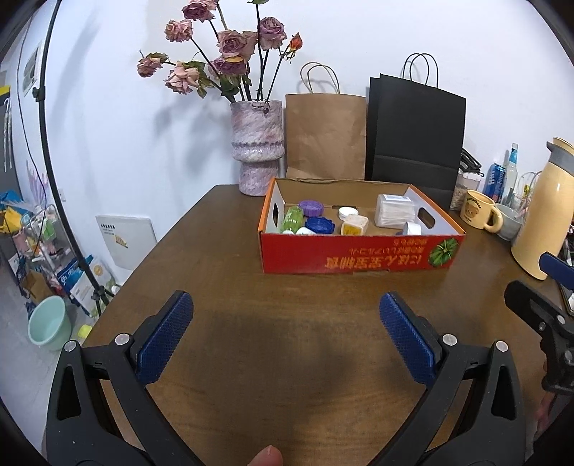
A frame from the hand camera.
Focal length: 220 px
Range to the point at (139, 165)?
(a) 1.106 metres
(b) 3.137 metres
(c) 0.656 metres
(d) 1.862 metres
c
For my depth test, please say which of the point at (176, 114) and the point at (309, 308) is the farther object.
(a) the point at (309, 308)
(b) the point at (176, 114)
b
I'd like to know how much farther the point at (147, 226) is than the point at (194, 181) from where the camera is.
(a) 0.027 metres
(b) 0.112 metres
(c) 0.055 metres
b
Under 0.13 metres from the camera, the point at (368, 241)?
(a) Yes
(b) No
b
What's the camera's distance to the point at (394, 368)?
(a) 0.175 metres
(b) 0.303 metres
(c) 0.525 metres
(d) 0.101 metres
a
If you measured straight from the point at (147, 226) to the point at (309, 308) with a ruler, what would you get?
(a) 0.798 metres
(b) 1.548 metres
a
